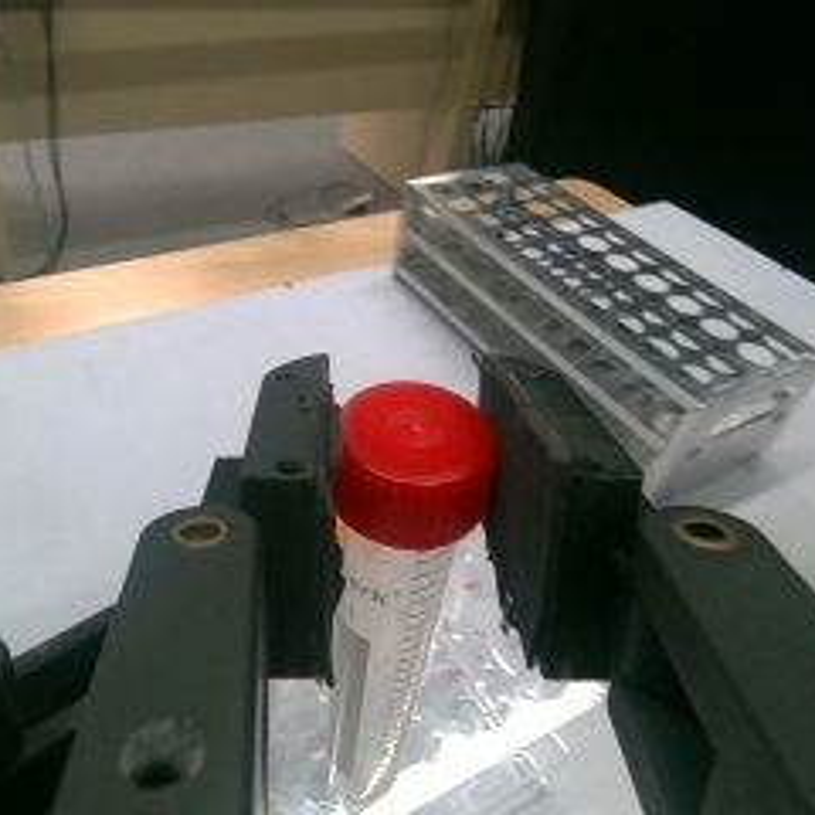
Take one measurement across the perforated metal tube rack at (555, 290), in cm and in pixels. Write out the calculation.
Real size ≈ 25.5 cm
Edges: (404, 205), (763, 444)
Apparent size = √((763 − 404)² + (444 − 205)²) = 431 px
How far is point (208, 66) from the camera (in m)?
1.50
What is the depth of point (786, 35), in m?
1.08
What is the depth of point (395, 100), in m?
1.73
